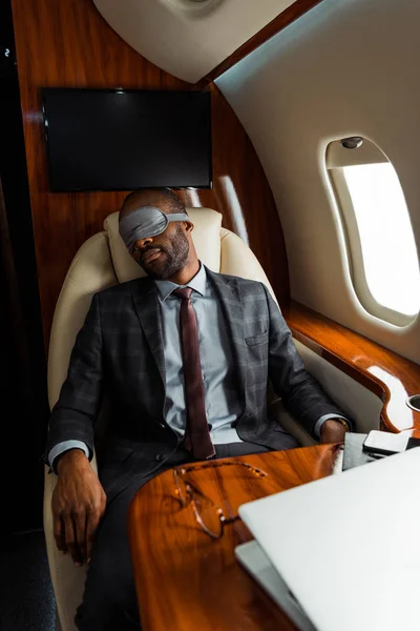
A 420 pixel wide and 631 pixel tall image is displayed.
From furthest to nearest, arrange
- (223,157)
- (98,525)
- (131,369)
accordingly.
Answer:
(223,157)
(131,369)
(98,525)

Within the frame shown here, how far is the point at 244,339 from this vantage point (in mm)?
1880

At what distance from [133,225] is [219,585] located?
4.01 ft

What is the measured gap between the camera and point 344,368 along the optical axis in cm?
187

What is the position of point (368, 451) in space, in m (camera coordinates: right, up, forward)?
(0.33, -0.29, 1.16)

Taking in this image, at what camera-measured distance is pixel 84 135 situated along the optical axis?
236 centimetres

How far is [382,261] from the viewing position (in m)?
2.24

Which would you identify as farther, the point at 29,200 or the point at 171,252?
the point at 29,200

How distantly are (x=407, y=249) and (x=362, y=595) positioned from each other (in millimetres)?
1566

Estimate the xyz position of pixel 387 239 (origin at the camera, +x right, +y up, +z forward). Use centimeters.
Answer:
(70, 30, 216)

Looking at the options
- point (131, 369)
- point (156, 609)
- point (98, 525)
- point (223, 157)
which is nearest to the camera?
point (156, 609)

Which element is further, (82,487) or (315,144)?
(315,144)

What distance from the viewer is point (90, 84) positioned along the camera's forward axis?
7.67ft

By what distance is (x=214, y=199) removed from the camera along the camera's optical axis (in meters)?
2.64

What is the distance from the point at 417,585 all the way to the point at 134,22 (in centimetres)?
206

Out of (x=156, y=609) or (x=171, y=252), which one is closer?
(x=156, y=609)

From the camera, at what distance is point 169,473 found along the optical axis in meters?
1.18

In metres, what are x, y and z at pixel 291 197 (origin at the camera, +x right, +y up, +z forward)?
(0.38, 0.55, 2.56)

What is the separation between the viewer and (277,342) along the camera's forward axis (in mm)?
1948

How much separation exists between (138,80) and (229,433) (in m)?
1.57

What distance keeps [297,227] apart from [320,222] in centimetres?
22

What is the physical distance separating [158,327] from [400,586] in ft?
4.00

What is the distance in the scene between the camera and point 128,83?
238cm
